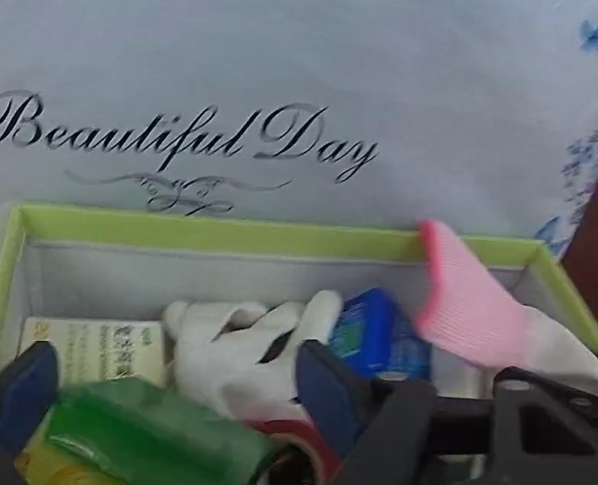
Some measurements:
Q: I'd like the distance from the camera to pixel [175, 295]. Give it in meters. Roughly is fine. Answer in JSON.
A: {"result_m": 0.27}
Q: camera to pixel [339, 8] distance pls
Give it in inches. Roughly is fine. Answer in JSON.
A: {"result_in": 8}
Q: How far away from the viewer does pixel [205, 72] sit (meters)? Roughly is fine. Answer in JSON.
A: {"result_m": 0.21}
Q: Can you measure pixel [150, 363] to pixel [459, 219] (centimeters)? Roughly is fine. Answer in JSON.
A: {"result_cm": 17}
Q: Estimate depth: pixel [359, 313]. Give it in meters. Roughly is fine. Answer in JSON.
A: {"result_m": 0.26}
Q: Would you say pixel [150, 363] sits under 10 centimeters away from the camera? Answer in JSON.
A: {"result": false}
